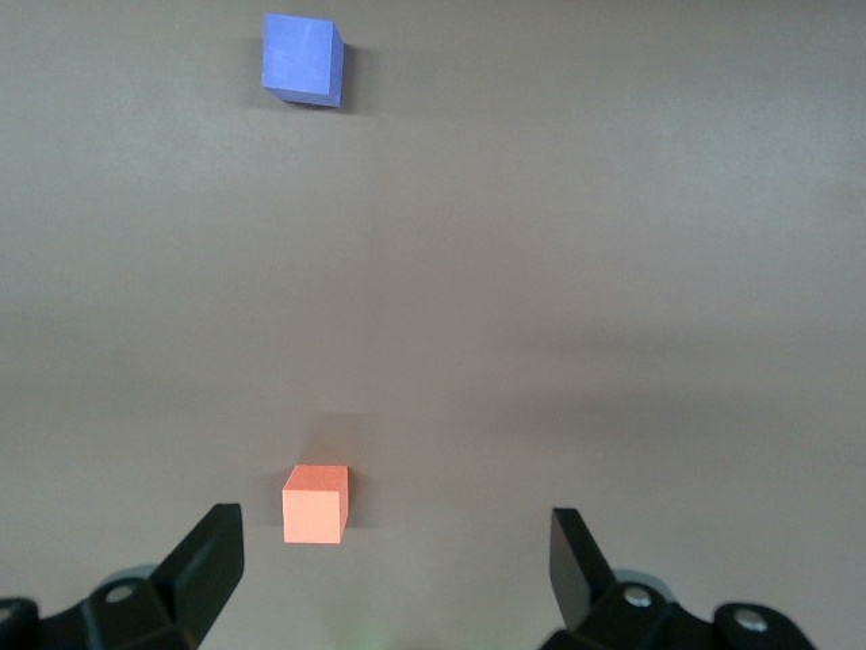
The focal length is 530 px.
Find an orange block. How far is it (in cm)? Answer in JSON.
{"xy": [317, 488], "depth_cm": 56.0}
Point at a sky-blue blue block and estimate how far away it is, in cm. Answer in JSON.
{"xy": [302, 48], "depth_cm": 45.6}
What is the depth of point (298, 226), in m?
0.55
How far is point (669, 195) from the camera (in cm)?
54.5
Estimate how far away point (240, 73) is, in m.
0.51
